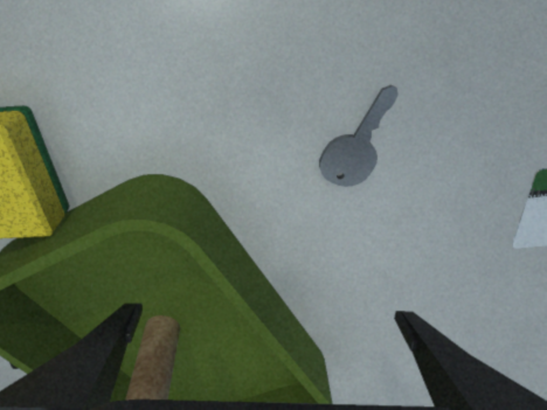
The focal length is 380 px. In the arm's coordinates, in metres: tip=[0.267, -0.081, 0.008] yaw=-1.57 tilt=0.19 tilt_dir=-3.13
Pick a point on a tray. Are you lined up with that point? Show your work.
Tray: pixel (163, 289)
Where the gripper would land: (264, 216)
Offset right in the image ≈ -0.060 m
Offset up in the image ≈ -0.057 m
Image right, in the arm's axes = (cos(yaw), sin(yaw)) = (cos(-1.57), sin(-1.57)) = (0.001, -1.000)
Image up, in the arm's axes = (-sin(yaw), cos(yaw)) = (1.000, 0.001)
Move = offset right × image right + offset up × image up = -0.060 × (0.001, -1.000) + (-0.057) × (1.000, 0.001) = (-0.057, 0.060) m
Goal = tip + move = (0.267, -0.081) + (-0.057, 0.060) = (0.210, -0.021) m
Distance to move = √((-0.057)² + 0.060²) = 0.083 m
Lined up (within 0.02 m)? 0.083 ≥ 0.02, so no
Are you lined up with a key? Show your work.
Key: pixel (357, 146)
Where the gripper would land: (264, 216)
Offset right in the image ≈ 0.043 m
Offset up in the image ≈ 0.047 m
Image right, in the arm's axes = (cos(yaw), sin(yaw)) = (cos(-1.57), sin(-1.57)) = (0.001, -1.000)
Image up, in the arm's axes = (-sin(yaw), cos(yaw)) = (1.000, 0.001)
Move = offset right × image right + offset up × image up = 0.043 × (0.001, -1.000) + 0.047 × (1.000, 0.001) = (0.047, -0.043) m
Goal = tip + move = (0.267, -0.081) + (0.047, -0.043) = (0.314, -0.124) m
Distance to move = √(0.047² + (-0.043)²) = 0.064 m
Lined up (within 0.02 m)? 0.064 ≥ 0.02, so no
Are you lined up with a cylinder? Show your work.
Cylinder: pixel (154, 360)
Where the gripper would land: (264, 216)
Offset right in the image ≈ -0.061 m
Offset up in the image ≈ -0.082 m
Image right, in the arm's axes = (cos(yaw), sin(yaw)) = (cos(-1.57), sin(-1.57)) = (0.001, -1.000)
Image up, in the arm's axes = (-sin(yaw), cos(yaw)) = (1.000, 0.001)
Move = offset right × image right + offset up × image up = -0.061 × (0.001, -1.000) + (-0.082) × (1.000, 0.001) = (-0.082, 0.061) m
Goal = tip + move = (0.267, -0.081) + (-0.082, 0.061) = (0.185, -0.020) m
Distance to move = √((-0.082)² + 0.061²) = 0.102 m
Lined up (within 0.02 m)? 0.102 ≥ 0.02, so no
